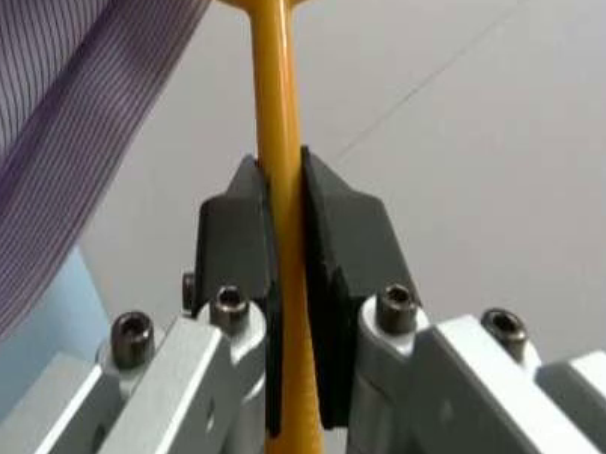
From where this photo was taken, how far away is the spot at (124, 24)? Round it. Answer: I'd estimate 6 in.
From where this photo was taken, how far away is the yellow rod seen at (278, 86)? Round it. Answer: I'd estimate 5 in.
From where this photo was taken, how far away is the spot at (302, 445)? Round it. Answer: I'd estimate 5 in.
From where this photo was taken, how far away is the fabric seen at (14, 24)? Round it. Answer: I'd estimate 5 in.
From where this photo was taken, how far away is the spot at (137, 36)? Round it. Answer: I'd estimate 6 in.
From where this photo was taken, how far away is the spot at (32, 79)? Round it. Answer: I'd estimate 5 in.
